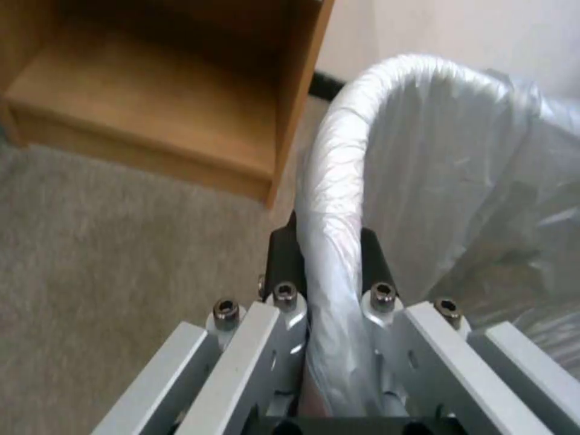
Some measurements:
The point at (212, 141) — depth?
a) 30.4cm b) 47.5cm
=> b)
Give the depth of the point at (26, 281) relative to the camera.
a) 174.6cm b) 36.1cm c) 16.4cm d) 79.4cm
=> b)
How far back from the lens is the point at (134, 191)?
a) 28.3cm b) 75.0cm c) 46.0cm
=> c)
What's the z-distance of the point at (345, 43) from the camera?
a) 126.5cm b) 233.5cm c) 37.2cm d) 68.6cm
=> d)
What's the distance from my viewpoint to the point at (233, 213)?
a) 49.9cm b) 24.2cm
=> a)
